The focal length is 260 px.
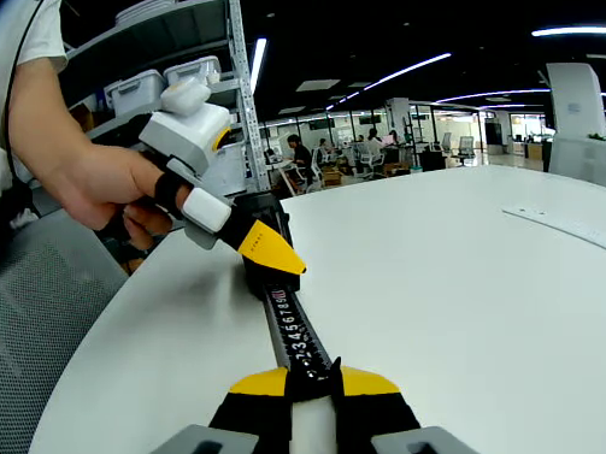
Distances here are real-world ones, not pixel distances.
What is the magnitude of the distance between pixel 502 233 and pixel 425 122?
614.2cm

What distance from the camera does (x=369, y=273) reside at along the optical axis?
0.708 feet

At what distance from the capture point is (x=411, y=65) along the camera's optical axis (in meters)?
3.919

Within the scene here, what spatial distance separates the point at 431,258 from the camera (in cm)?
21.9

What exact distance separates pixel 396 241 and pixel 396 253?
0.103ft

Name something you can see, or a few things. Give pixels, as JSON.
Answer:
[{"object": "white power strip", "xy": [600, 241]}]

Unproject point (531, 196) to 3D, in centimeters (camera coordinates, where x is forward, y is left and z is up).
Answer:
(34.3, -44.0, 7.1)

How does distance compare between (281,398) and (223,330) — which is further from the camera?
(223,330)

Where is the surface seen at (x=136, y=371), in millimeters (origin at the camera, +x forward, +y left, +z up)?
(135, 125, -102)

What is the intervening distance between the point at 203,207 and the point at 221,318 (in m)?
0.090

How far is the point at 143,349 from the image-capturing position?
0.160 metres

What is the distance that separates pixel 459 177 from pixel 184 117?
66.0 cm

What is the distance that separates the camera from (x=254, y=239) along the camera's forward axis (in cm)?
18.8

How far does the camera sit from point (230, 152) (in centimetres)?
119.6

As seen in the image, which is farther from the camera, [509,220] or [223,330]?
[509,220]

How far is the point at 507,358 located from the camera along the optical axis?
3.55 inches

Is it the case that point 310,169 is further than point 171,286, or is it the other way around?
point 310,169

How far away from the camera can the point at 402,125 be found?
17.232ft
